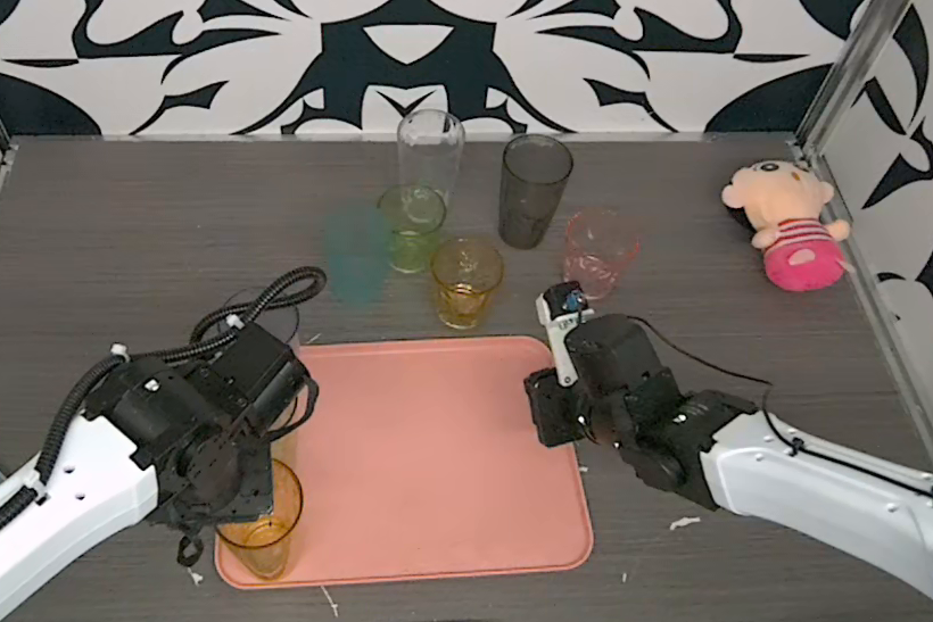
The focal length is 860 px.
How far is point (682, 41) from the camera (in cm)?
116.6
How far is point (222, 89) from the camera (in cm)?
122.6
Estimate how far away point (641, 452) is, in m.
0.661
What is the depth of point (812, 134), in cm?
126.6
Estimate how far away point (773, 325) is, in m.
1.066
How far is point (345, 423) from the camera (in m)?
0.953
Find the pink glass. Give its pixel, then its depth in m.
(596, 255), 1.106 m
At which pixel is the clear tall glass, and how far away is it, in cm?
(429, 142), 110.4 cm
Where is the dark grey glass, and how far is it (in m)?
(531, 183), 1.048 m
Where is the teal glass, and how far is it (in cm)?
(360, 268), 107.5 cm
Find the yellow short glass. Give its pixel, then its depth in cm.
(462, 272), 103.4 cm
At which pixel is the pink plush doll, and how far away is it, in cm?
(802, 250), 103.3 cm
